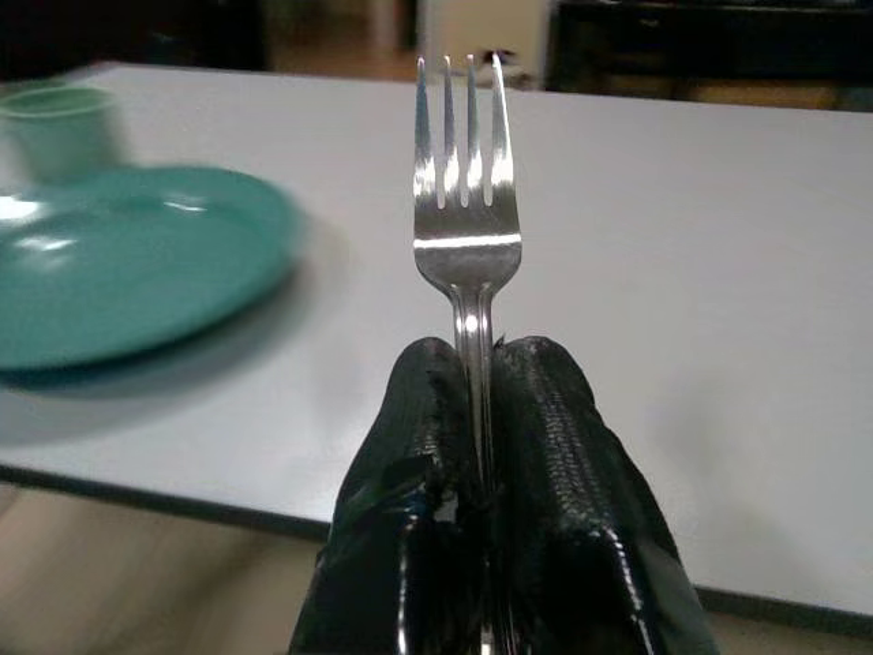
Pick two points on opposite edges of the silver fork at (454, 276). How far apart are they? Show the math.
Actual size ~ 1.9 cm
Edges: (423, 276), (512, 276)
Apparent size = 512 - 423 = 89 px
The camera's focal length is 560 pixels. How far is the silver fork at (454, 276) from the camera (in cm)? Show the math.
Distance = focal length * actual size / apparent size = 560 * 1.9 / 89 = 12.0 cm
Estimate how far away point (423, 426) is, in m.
0.068
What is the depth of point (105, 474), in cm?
20.8
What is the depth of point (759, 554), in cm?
18.8
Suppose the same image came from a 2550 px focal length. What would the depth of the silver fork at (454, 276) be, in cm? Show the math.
Distance = focal length * actual size / apparent size = 2550 * 1.9 / 89 = 54.4 cm
